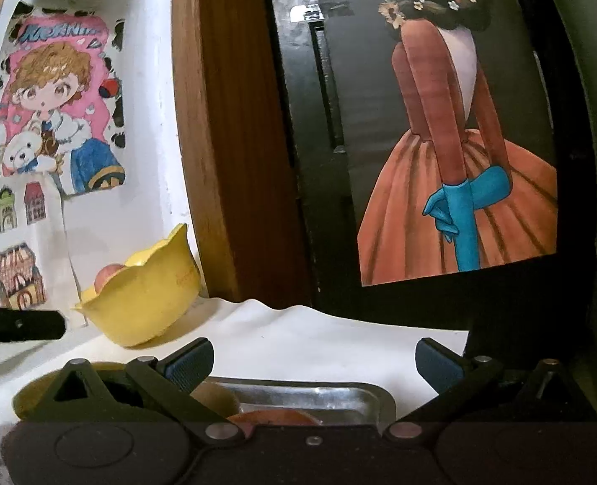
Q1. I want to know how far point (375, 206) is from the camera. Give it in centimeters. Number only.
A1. 68.0

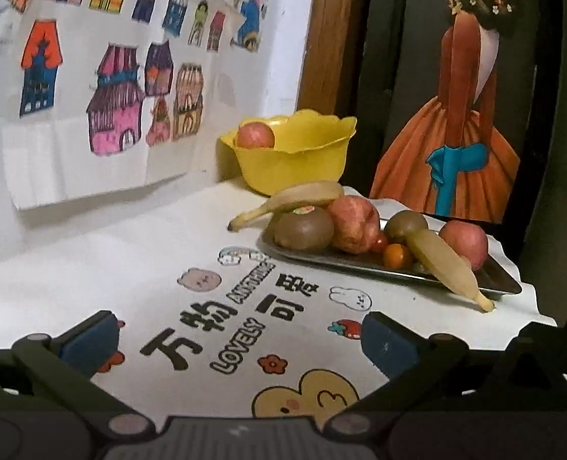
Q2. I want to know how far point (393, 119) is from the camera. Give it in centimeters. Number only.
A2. 97.3

